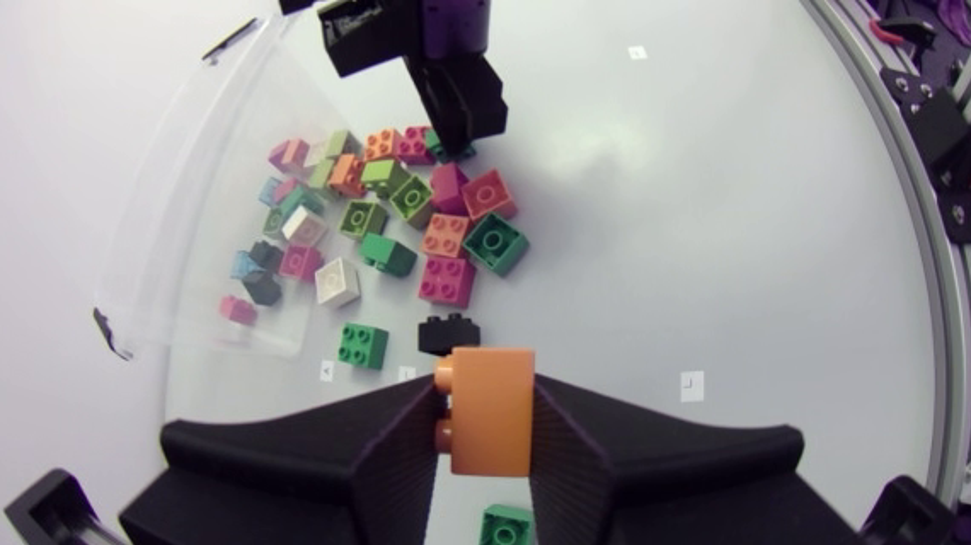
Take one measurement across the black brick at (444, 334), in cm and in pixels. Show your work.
Physical size ≈ 4.0 cm
Endpoints: (418, 334), (479, 334)
Apparent size = 479 − 418 = 61 px
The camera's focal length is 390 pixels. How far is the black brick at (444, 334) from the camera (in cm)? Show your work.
Distance = focal length × physical size ÷ apparent size = 390 × 4.0 ÷ 61 = 25.6 cm
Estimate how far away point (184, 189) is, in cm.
19.0
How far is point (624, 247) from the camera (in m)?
0.246
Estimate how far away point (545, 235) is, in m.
0.271
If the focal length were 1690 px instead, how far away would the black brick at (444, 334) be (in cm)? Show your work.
Distance = focal length × physical size ÷ apparent size = 1690 × 4.0 ÷ 61 = 110.8 cm
